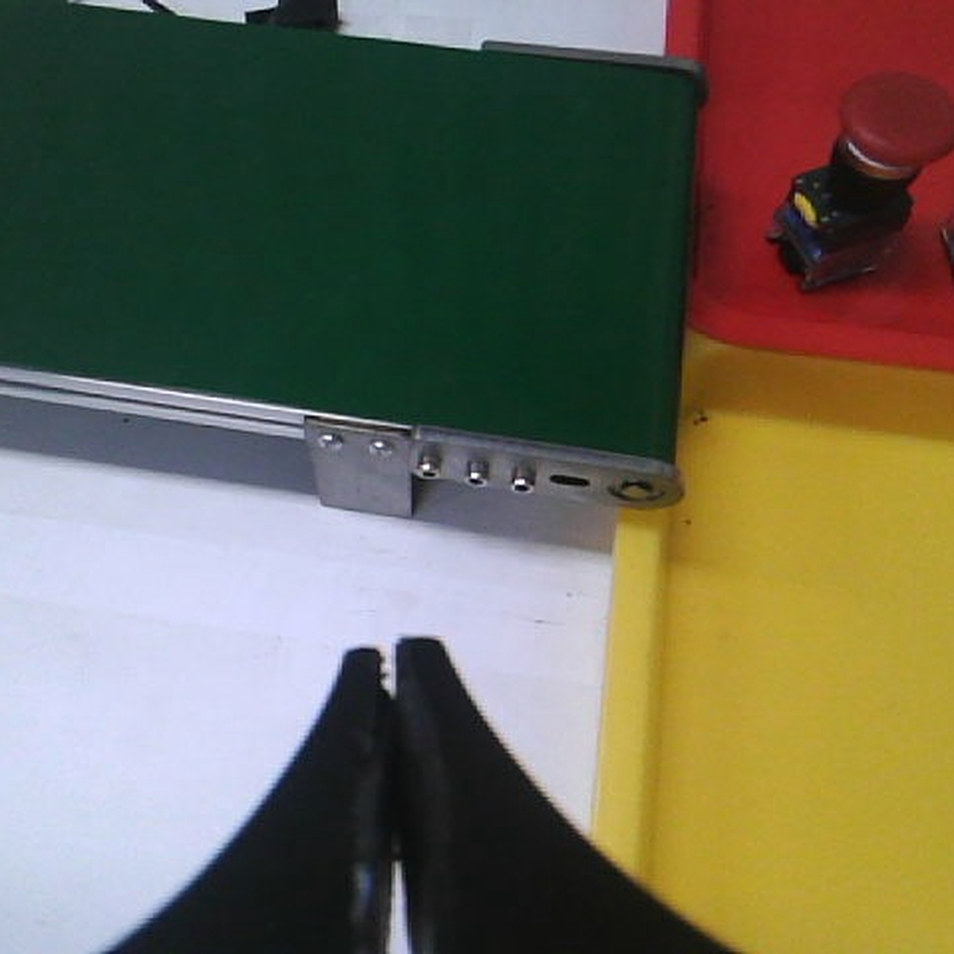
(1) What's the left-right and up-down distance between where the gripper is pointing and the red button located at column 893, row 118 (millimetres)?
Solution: 157 to the right; 61 up
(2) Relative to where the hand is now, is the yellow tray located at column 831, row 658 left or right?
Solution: right
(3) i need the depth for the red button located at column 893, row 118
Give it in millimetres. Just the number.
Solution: 314
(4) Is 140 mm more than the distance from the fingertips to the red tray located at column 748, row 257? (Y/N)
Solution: N.
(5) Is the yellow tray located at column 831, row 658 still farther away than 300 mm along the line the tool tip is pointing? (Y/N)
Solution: N.
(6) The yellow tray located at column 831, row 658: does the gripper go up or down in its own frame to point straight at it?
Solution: down
